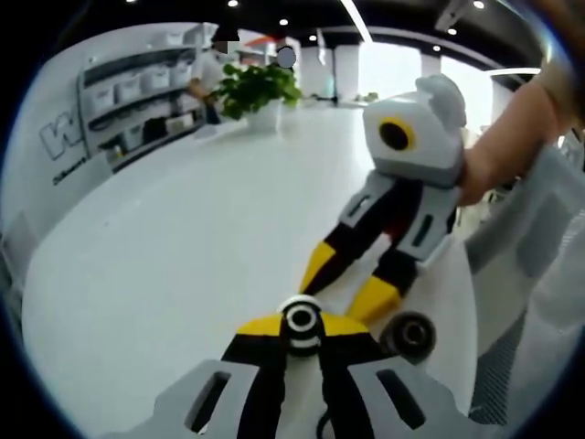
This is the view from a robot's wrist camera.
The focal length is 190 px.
Please compute the straight-line distance between the surface at (430, 120) and the surface at (208, 379).
A: 29.9 inches
B: 13.8 inches
C: 6.3 inches
C: 6.3 inches
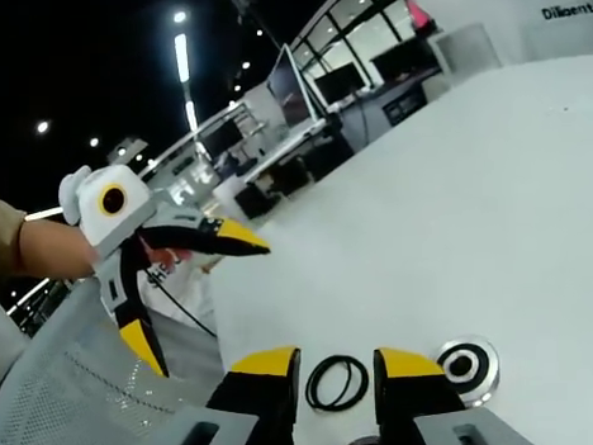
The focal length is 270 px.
Please compute the straight-line distance between the surface at (302, 225) and the surface at (545, 328).
A: 15.6 inches
B: 7.6 inches
A: 15.6 inches
